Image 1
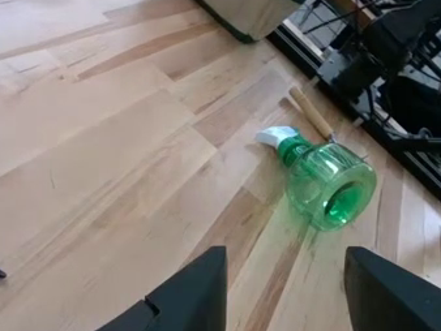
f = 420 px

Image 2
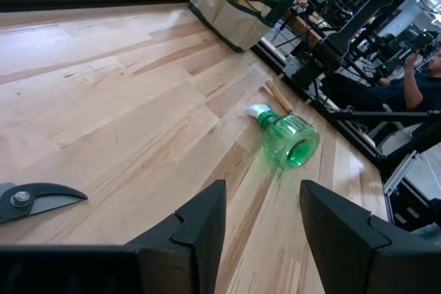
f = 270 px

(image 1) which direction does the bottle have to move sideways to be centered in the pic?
left
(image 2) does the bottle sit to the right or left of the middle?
right
